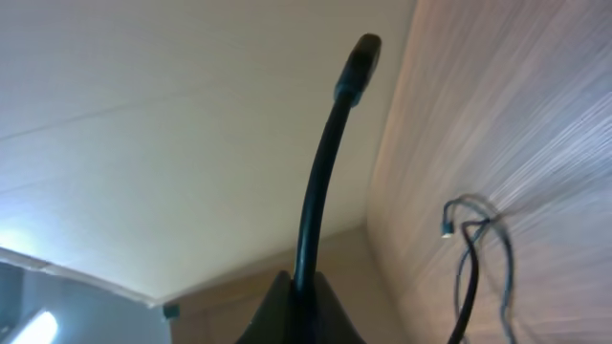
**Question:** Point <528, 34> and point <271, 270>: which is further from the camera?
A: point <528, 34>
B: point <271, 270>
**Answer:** B

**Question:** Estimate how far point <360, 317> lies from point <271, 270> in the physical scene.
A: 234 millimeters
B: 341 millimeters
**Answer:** B

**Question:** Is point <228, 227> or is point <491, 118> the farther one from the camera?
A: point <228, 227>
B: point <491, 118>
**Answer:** A

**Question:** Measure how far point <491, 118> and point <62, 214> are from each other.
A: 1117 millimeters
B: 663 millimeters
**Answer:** B

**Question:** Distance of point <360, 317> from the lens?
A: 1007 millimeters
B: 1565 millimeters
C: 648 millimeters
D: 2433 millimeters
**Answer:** A

